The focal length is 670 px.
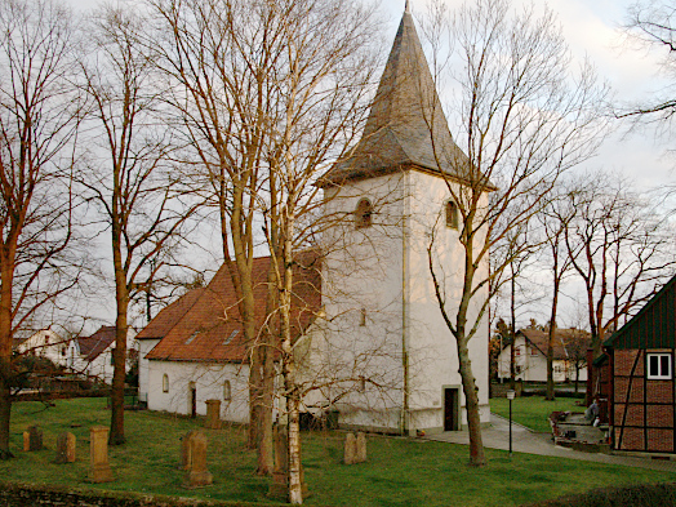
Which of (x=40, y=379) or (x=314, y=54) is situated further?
(x=40, y=379)

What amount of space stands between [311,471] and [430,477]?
3.25m

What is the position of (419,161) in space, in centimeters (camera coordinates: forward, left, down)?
(2531, -312, -348)

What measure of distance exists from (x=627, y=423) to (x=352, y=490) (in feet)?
33.2

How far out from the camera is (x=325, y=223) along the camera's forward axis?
654 inches

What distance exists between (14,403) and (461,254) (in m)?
28.9

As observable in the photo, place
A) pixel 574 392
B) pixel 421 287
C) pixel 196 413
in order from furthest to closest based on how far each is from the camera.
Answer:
1. pixel 574 392
2. pixel 196 413
3. pixel 421 287

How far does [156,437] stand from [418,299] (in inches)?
426

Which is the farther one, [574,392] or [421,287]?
[574,392]

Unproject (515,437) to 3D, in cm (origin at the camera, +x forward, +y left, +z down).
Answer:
(2556, -685, 712)

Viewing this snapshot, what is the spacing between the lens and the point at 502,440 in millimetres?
24811

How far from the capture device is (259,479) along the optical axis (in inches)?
662

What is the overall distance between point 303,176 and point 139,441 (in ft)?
45.8

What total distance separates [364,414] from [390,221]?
7.51 metres

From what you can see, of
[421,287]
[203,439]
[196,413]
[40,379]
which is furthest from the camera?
[196,413]

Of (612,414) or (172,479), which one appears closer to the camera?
(172,479)

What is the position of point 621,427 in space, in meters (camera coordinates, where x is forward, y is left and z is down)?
(20.90, -9.04, 5.56)

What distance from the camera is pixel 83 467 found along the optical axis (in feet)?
62.7

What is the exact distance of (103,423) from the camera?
98.6 ft

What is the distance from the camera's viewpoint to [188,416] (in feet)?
105

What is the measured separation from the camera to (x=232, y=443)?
20.7 metres

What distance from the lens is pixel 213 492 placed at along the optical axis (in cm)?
1554

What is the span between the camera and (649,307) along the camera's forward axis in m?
20.9
